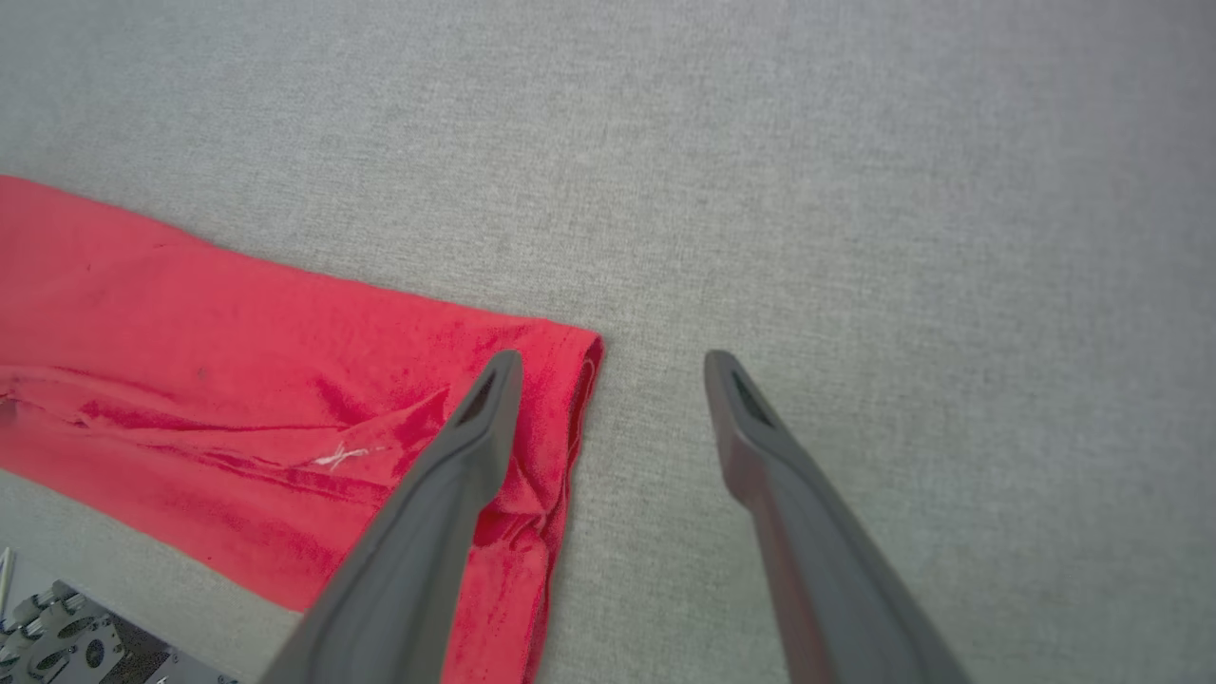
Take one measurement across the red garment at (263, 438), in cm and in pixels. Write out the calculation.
True span ≈ 12.6 cm
Opposite edges: (227, 575), (308, 273)
Span in pixels = √((308 - 227)² + (575 - 273)²) = 313 px
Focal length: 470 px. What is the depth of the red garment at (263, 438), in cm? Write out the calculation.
Distance from the camera = focal length × true span / span in pixels = 470 × 12.6 / 313 = 18.9 cm
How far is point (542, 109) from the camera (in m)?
0.20
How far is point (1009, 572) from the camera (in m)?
0.14
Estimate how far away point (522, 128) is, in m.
0.20
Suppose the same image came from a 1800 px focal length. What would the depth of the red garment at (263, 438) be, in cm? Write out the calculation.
Distance from the camera = focal length × true span / span in pixels = 1800 × 12.6 / 313 = 72.5 cm
